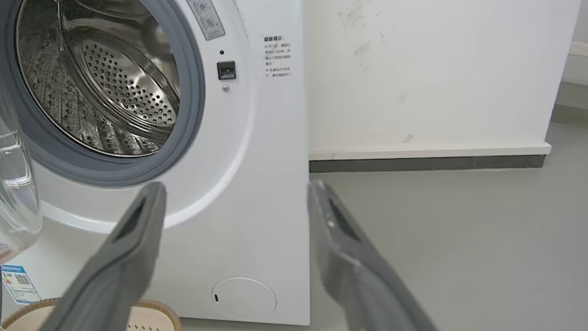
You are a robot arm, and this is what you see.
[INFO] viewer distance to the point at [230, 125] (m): 0.48
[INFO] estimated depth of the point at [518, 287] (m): 0.77
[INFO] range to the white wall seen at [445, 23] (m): 0.98
